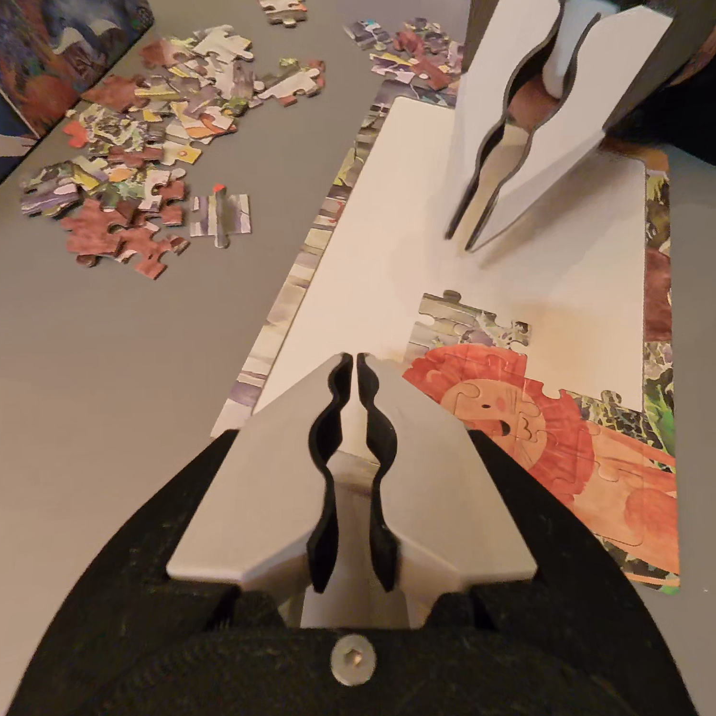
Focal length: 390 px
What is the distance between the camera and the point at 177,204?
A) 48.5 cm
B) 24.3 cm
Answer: B
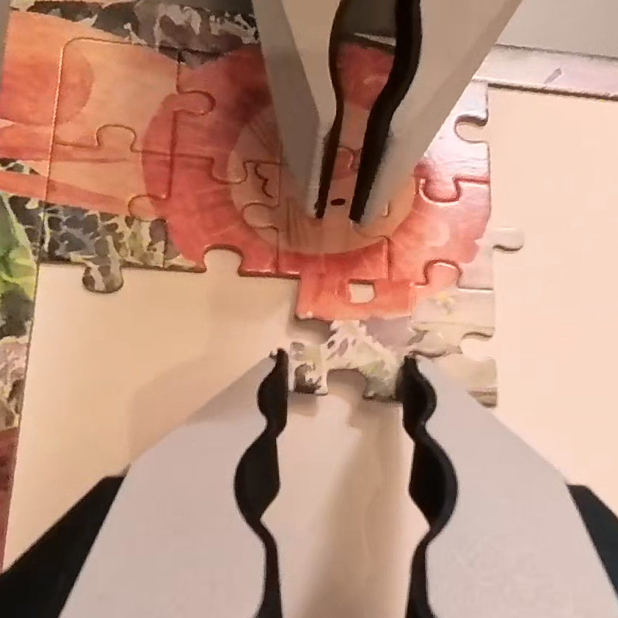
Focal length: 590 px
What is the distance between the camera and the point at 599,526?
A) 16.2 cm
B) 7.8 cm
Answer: B
